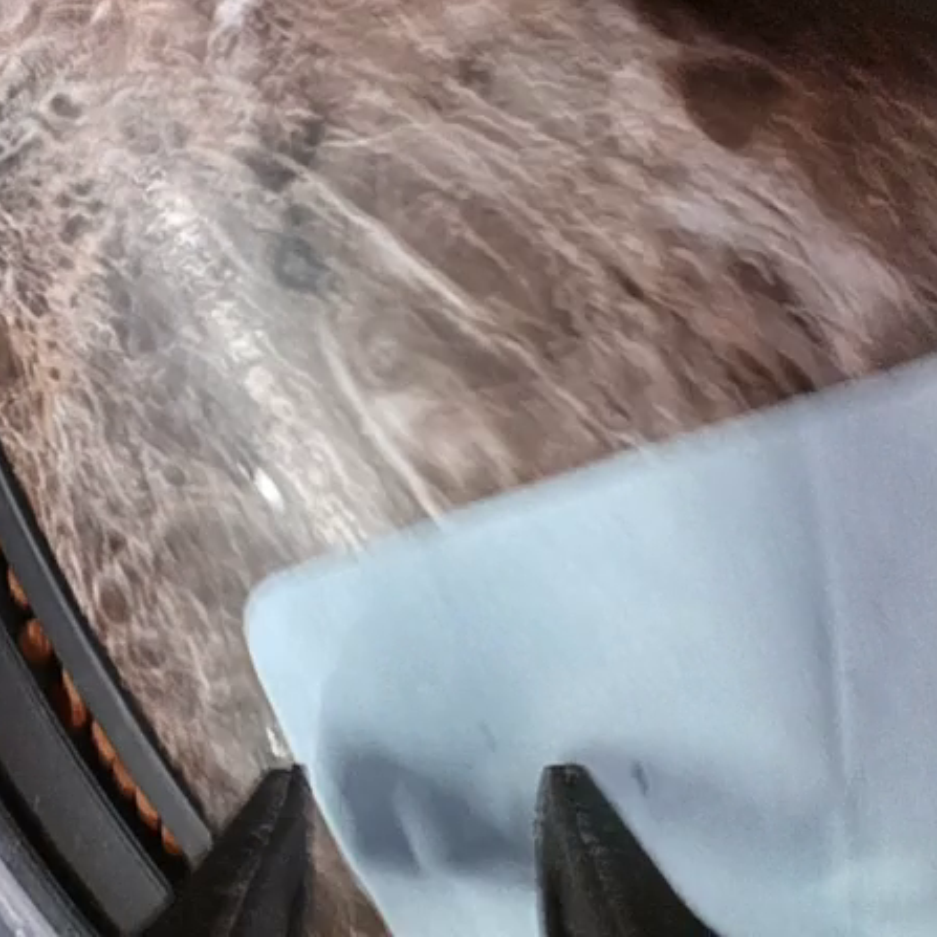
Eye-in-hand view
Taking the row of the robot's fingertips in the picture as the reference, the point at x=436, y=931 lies below it.
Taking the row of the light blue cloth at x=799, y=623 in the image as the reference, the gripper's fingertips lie below it.
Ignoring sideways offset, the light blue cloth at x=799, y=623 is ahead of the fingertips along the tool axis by 11 millimeters.
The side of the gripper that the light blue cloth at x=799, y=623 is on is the right.
